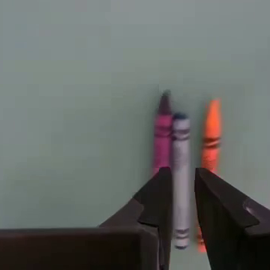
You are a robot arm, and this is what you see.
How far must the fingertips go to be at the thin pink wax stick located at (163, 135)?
5.0 centimetres
